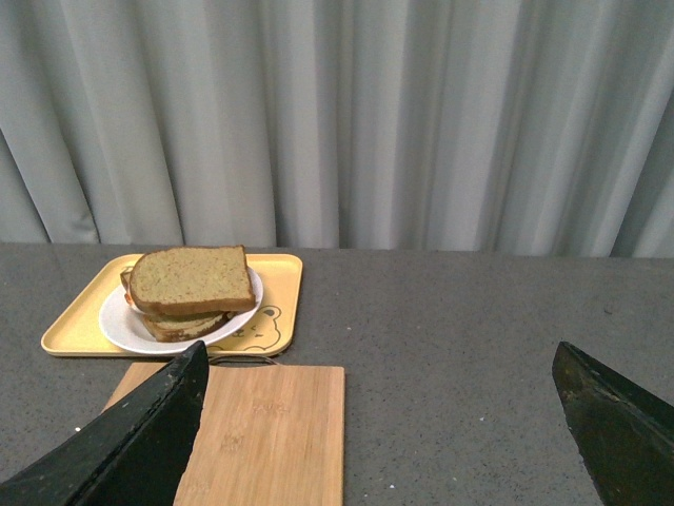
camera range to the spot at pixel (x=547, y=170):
66.1 cm
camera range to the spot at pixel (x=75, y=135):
66.5 cm
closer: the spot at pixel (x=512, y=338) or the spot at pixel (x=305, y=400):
the spot at pixel (x=305, y=400)
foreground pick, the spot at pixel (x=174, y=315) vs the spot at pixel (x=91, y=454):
the spot at pixel (x=91, y=454)
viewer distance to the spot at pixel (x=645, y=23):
56.4 cm
